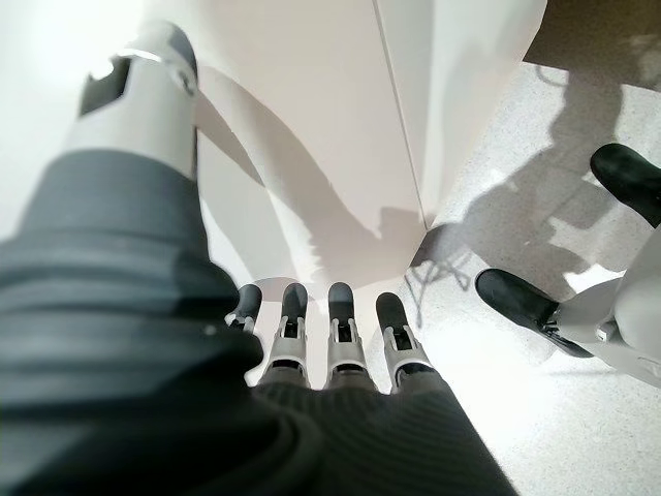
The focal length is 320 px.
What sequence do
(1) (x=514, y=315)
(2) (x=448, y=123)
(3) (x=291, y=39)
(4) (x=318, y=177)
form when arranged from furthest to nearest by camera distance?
(1) (x=514, y=315)
(2) (x=448, y=123)
(4) (x=318, y=177)
(3) (x=291, y=39)

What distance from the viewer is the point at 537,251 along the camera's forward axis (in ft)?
1.86

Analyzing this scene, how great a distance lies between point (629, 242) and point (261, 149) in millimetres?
660

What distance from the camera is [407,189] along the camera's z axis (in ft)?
1.17

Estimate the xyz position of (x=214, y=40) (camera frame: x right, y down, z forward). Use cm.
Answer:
(-3.0, -6.0, 10.5)

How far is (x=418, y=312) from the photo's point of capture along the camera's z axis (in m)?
0.61

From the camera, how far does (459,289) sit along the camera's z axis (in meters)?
0.60

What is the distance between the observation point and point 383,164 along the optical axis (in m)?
0.27

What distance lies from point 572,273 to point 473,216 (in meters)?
0.17

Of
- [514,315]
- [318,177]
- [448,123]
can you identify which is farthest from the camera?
[514,315]

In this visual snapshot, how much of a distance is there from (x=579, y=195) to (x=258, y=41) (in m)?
0.65

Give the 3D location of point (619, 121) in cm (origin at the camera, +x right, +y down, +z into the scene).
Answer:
(53.2, -18.5, 56.6)

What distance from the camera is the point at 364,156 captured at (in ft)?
0.77

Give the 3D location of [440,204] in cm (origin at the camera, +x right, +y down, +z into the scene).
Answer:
(22.1, -4.2, 54.6)

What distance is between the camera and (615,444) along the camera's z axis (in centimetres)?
48.8

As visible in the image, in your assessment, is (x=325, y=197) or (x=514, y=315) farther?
(x=514, y=315)

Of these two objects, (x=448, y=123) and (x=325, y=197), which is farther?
(x=448, y=123)

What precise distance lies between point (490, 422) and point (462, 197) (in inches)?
15.22

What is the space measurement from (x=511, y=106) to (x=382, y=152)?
1.720 feet

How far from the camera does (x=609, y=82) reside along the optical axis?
0.58 meters

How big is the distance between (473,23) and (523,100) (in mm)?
432

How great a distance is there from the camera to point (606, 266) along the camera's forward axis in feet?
1.75

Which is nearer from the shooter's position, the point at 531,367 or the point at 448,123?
the point at 448,123
